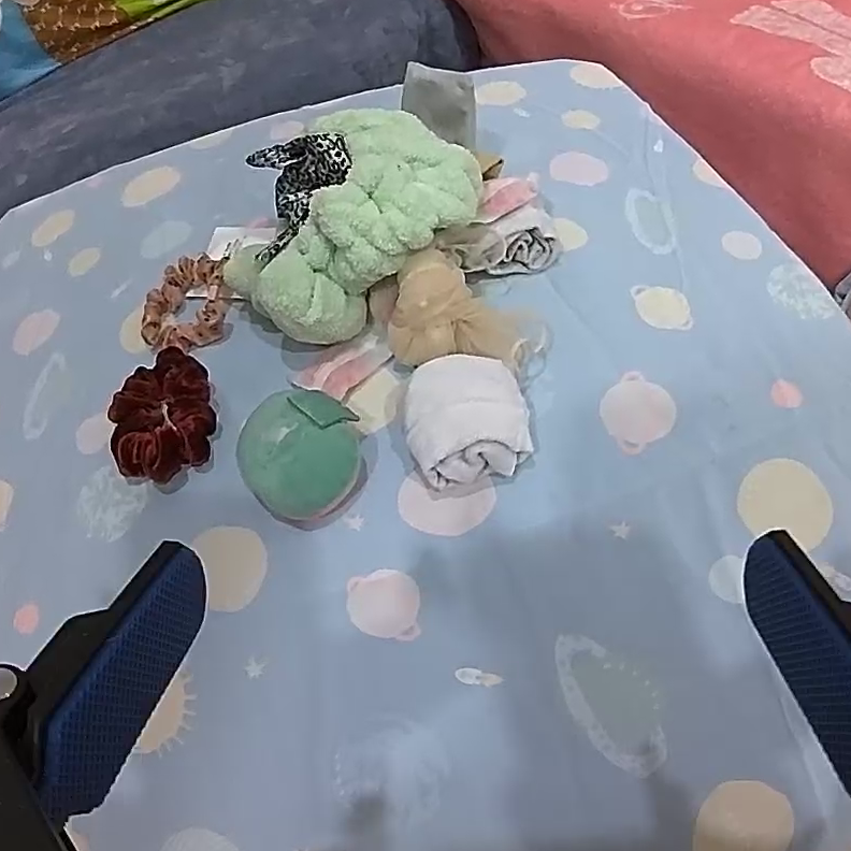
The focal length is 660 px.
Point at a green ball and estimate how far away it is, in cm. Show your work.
Position in the image: (297, 456)
Edges: (257, 499), (348, 408)
Apparent span = √((348 − 257)² + (499 − 408)²) = 129 px
Physical span ≈ 6.6 cm
Depth = focal length × physical span / apparent span = 660 × 6.6 / 129 = 33.8 cm
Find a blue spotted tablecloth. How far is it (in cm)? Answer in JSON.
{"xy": [469, 724], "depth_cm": 25.2}
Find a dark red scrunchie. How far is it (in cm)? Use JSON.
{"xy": [162, 418], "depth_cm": 35.3}
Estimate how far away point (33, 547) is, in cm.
31.9
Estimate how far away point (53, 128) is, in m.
0.677
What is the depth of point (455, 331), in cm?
35.9
